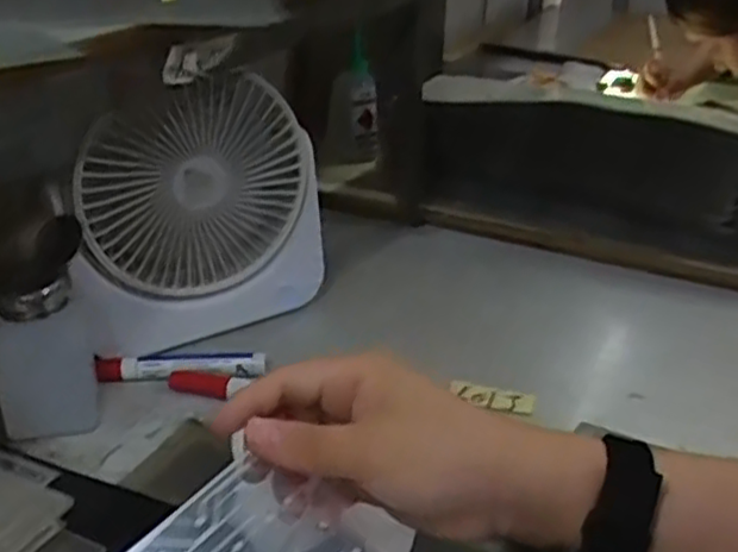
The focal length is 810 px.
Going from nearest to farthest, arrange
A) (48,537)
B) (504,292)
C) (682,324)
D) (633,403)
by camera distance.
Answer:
(48,537) → (633,403) → (682,324) → (504,292)

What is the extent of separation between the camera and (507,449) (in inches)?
14.17

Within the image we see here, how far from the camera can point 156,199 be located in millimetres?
553

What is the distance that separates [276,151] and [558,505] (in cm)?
33.0

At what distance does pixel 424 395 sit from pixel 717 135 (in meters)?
0.511

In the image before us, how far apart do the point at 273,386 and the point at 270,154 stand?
242mm

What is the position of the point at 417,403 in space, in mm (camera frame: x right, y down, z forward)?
(22, 58, 364)

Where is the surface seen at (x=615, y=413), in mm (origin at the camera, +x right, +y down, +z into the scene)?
(173, 96, 566)

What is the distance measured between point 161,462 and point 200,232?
0.163 m

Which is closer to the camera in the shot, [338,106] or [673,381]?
[673,381]

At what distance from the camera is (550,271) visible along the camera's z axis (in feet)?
2.333

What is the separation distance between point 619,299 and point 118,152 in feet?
1.350

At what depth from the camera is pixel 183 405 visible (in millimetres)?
535

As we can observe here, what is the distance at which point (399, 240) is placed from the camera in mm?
764

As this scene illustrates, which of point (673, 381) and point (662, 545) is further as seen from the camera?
point (673, 381)

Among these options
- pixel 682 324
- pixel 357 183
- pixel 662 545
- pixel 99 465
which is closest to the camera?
pixel 662 545

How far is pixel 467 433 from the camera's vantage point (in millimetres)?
363

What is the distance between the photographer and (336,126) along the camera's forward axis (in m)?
0.955

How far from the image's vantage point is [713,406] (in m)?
0.568

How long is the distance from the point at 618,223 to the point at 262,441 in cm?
52.5

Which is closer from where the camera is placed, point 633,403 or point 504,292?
point 633,403

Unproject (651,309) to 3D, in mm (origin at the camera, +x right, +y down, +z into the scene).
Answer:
(226, 27, 646)

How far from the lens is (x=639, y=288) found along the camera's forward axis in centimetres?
68.5
